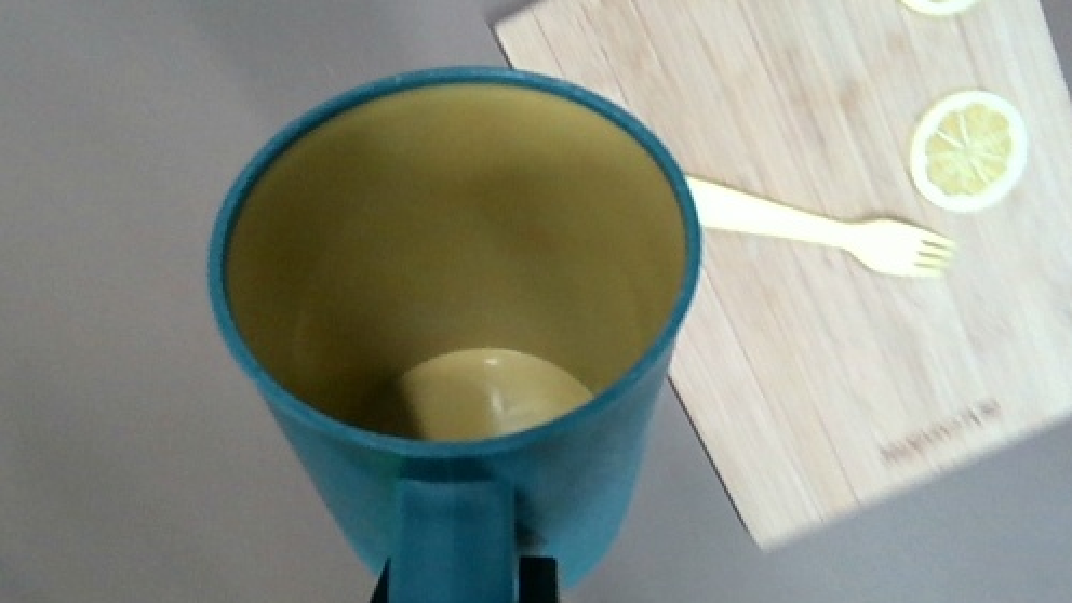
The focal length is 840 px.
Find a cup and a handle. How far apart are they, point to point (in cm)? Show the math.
Cup: pixel (457, 256), depth: about 19.6 cm
Handle: pixel (452, 593), depth: about 11.8 cm
Offset in the image plane: about 5.4 cm
Depth offset = 19.6 - 11.8 = 7.8 cm
Straight-line distance = sqrt(offset in the image plane^2 + depth offset^2) = sqrt(5.4^2 + 7.8^2) = 9.5 cm
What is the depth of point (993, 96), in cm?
41.1
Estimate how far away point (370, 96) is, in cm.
15.8
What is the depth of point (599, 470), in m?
0.143
